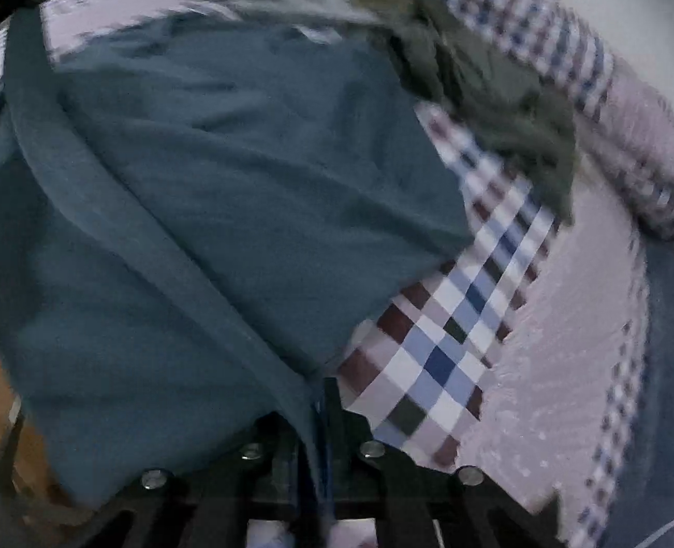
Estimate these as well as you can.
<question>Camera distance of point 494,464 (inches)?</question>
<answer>8.3</answer>
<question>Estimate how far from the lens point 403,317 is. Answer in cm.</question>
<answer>24.2</answer>
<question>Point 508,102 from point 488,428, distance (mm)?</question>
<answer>393</answer>
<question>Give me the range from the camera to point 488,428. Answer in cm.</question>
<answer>22.3</answer>
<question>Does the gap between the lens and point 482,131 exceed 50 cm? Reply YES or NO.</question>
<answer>NO</answer>
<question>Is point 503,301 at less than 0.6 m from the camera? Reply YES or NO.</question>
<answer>YES</answer>
